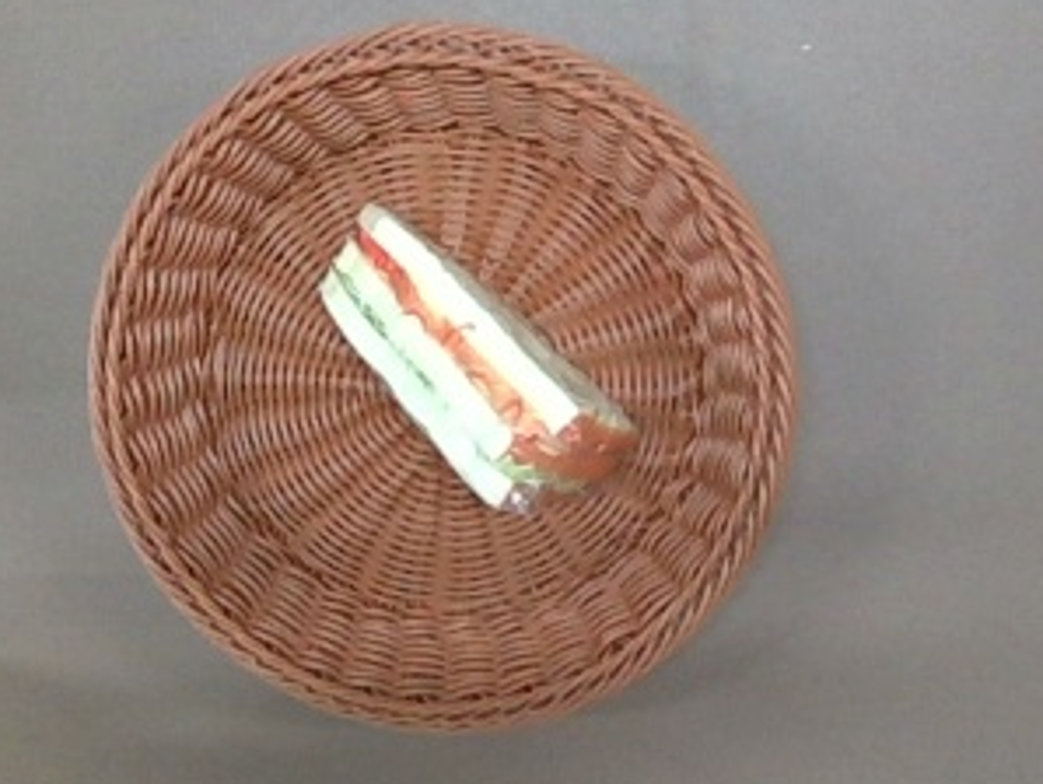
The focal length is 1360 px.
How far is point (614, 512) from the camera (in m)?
0.611
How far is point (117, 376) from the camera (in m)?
0.566
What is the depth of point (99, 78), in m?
0.592
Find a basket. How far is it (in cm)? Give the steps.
Location: (299, 519)
Edges: (193, 128), (695, 631)
Apparent size = √((695 - 193)² + (631 - 128)²) = 711 px
Real size ≈ 29.3 cm
Depth = focal length · real size / apparent size = 1360 · 29.3 / 711 = 56.0 cm
